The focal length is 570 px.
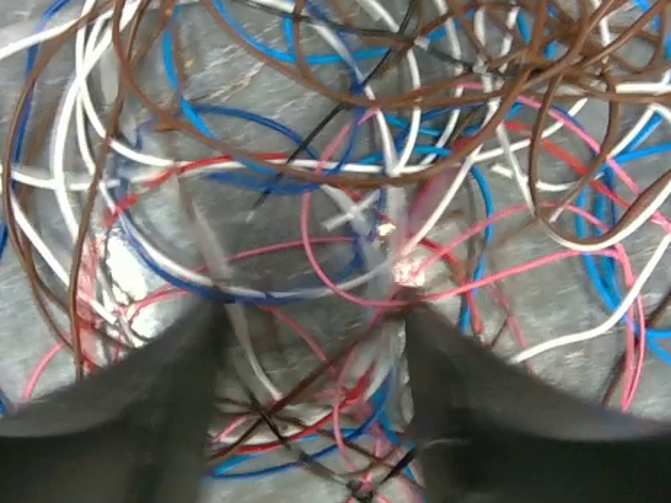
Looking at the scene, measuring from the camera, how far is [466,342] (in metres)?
0.105

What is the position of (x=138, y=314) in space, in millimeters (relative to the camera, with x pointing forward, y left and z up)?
(146, 51, -16)

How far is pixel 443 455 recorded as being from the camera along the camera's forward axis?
9.2 cm

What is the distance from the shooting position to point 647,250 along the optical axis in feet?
0.546

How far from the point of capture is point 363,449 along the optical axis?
158 mm

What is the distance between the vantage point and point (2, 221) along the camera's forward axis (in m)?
0.143

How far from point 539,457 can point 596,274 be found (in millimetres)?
126

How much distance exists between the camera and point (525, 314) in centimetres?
16.3

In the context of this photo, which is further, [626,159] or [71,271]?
[626,159]

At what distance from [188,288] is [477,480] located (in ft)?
0.312

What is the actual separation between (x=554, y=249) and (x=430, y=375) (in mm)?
79

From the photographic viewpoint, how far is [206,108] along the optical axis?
146 mm

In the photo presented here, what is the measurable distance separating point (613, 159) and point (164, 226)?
125 mm

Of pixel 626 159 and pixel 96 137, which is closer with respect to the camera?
pixel 96 137

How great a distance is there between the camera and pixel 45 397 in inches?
3.16

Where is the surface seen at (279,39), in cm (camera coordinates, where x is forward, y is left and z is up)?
(14.8, 1.5, 5.6)

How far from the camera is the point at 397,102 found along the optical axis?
148mm

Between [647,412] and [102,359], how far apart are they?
0.511 feet

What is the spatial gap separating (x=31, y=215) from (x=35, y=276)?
0.016m

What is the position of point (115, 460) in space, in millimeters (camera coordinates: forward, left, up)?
(65, 25, -24)
